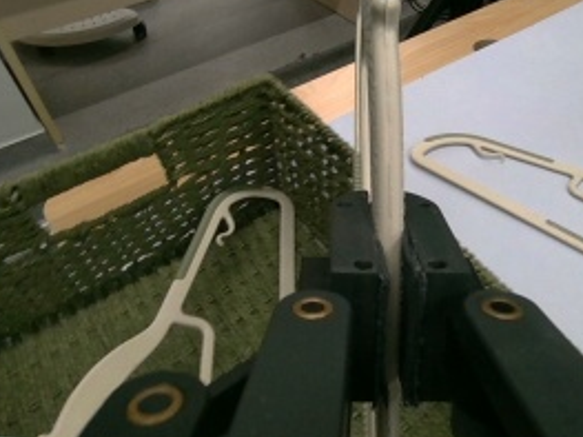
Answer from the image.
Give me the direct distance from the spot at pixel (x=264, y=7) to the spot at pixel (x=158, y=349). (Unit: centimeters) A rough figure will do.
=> 186 centimeters
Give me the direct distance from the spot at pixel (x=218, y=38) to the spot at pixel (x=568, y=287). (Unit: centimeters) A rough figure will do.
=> 169 centimeters
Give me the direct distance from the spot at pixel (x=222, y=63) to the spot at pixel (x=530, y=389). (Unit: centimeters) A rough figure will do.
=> 174 centimeters
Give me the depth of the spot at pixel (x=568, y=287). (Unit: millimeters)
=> 341 millimeters
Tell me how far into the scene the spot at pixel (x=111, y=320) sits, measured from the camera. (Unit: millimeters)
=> 346 millimeters
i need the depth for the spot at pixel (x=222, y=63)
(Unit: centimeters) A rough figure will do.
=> 168 centimeters
